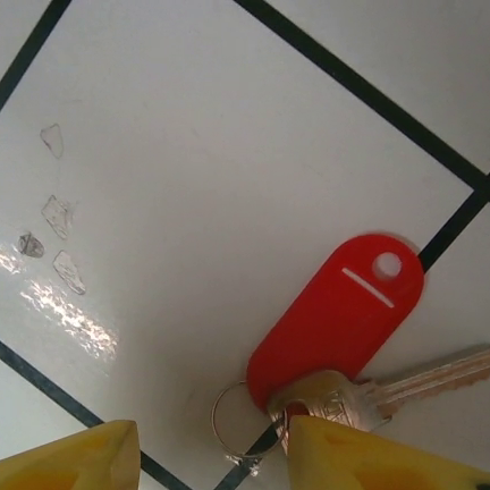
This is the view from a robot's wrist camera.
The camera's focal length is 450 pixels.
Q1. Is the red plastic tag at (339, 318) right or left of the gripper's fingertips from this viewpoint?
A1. right

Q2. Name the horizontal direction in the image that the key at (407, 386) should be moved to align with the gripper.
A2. left

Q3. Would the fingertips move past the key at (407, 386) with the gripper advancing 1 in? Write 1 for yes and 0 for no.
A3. 1

